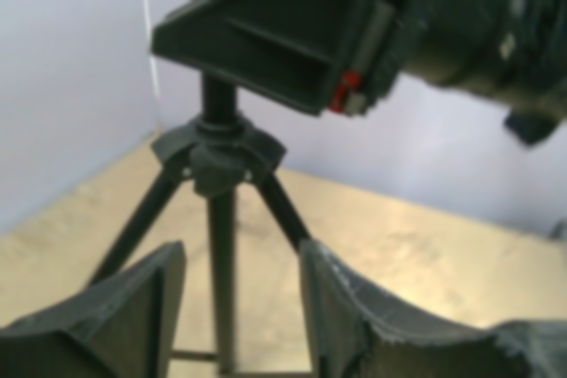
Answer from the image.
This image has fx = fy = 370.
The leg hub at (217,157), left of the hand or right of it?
left

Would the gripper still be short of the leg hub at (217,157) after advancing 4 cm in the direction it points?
Yes

